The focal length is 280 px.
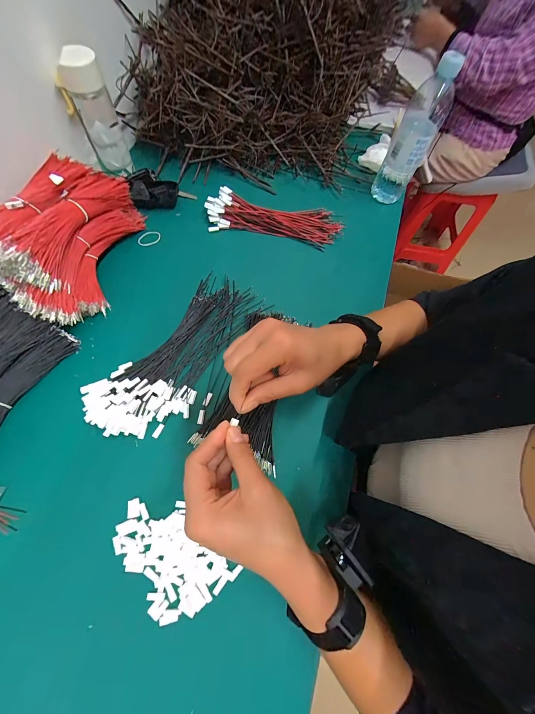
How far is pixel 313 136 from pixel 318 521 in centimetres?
73.2

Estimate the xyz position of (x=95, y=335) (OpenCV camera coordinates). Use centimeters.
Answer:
(-26.9, -3.3, 44.5)

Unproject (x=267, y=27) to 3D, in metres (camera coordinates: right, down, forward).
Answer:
(0.000, -0.613, 0.529)

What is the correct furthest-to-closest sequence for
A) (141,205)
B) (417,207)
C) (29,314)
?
(417,207) → (141,205) → (29,314)

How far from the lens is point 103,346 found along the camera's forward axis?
448mm

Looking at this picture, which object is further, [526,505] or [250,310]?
[250,310]

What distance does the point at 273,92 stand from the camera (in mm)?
581

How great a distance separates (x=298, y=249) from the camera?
55.2 cm

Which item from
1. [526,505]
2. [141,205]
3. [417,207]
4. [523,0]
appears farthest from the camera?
[417,207]

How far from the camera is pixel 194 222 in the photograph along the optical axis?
0.542 m

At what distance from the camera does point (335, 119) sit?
629mm

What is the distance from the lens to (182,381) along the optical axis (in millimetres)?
413

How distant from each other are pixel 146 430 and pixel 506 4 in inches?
60.63

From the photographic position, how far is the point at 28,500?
35.0cm

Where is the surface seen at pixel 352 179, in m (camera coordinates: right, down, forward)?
(0.188, -0.390, 0.624)

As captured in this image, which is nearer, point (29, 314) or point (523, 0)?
point (29, 314)

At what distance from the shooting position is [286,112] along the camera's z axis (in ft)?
1.952

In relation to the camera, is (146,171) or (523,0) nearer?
(146,171)

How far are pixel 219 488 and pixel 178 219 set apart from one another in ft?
1.648

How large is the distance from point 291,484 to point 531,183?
5.151ft

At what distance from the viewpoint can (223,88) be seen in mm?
529

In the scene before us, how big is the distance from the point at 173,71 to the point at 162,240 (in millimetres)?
287

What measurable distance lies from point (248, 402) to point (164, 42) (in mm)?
632
